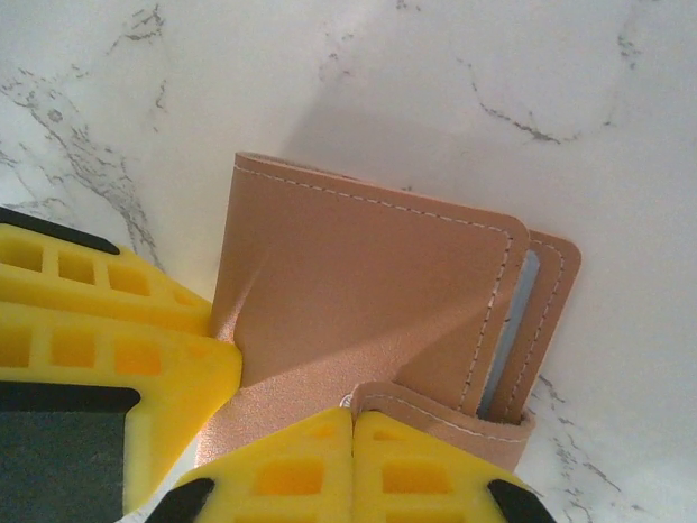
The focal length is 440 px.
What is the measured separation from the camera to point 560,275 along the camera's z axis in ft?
0.308

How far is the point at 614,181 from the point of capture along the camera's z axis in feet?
0.306

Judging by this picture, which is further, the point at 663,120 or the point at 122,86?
the point at 122,86

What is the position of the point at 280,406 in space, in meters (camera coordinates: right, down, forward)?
(-0.017, 0.036, 0.110)

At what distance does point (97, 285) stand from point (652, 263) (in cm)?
12.4

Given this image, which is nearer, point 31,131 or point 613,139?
point 613,139

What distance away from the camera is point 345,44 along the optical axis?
10.6 cm

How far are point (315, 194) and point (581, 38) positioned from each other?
2.51 inches

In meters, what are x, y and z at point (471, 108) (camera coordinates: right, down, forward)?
(0.028, -0.035, 0.100)

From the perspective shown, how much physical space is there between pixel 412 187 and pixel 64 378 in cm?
8.2

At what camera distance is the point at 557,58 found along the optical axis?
0.092 m

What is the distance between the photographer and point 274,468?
0.231 ft

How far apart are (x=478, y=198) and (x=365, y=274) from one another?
0.108 feet

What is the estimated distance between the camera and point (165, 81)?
0.407 feet

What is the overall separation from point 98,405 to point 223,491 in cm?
3.1

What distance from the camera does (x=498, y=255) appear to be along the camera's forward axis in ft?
0.275

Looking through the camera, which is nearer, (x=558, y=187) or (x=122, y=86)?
(x=558, y=187)

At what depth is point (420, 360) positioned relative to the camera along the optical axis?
9.4cm

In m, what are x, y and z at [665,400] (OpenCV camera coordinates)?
(0.072, 0.031, 0.099)

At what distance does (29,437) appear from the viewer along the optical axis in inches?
2.72
